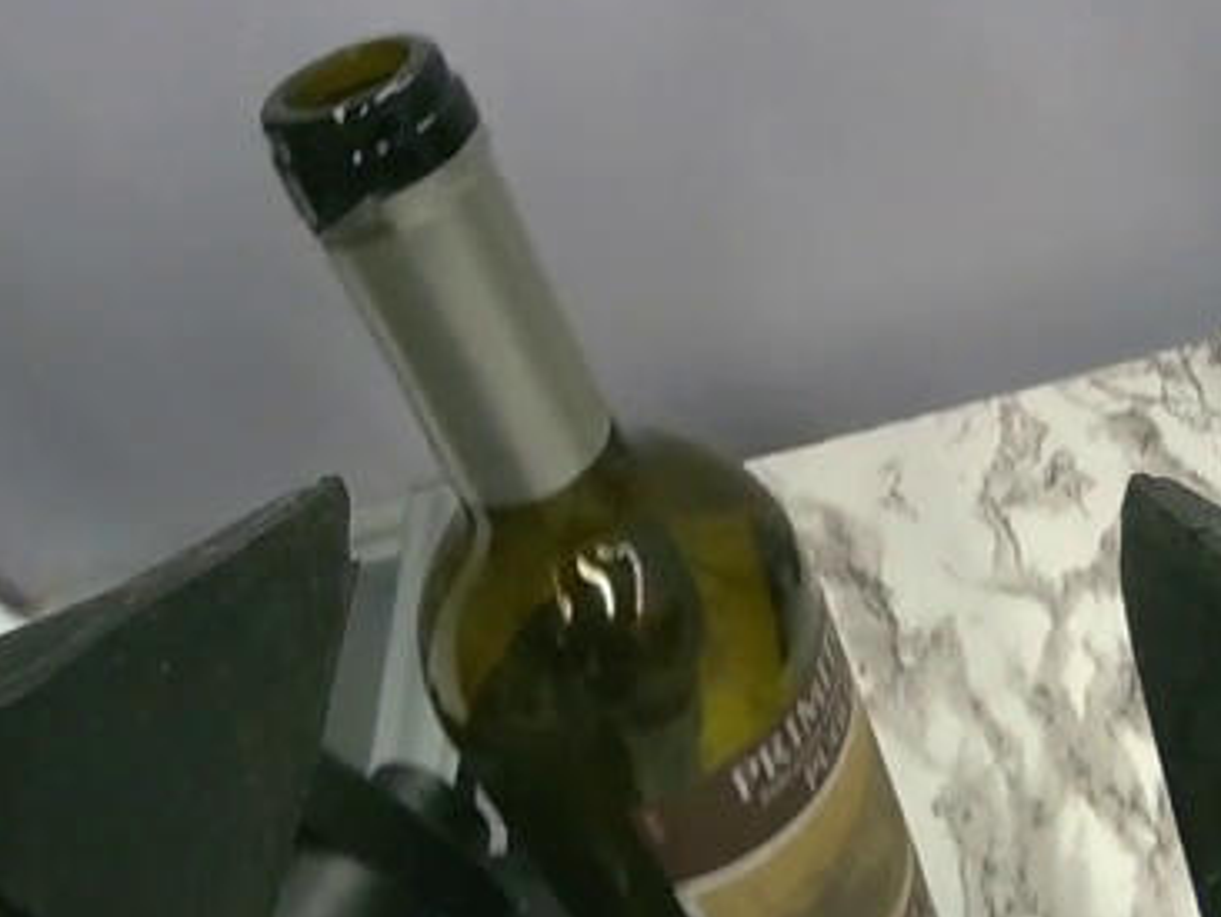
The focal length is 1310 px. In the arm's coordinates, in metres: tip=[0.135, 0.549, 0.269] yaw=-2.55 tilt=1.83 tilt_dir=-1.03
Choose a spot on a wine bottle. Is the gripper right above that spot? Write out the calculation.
Wine bottle: at (655, 705)
Going straight down, the gripper lands: below the picture
Gap right in the picture ≈ -0.032 m
Gap up in the picture ≈ 0.036 m
Picture right, in the arm's axes = (cos(yaw), sin(yaw)) = (cos(-2.55), sin(-2.55)) = (-0.830, -0.558)
Picture up, in the arm's axes = (-sin(yaw), cos(yaw)) = (0.558, -0.830)
Move = gap right × picture right + gap up × picture up = -0.032 × (-0.830, -0.558) + 0.036 × (0.558, -0.830) = (0.047, -0.012) m
New position = tip + move = (0.135, 0.549) + (0.047, -0.012) = (0.182, 0.537) m
Distance to move = √(0.047² + (-0.012)²) = 0.049 m
Lined up (within 0.02 m)? 0.049 ≥ 0.02, so no
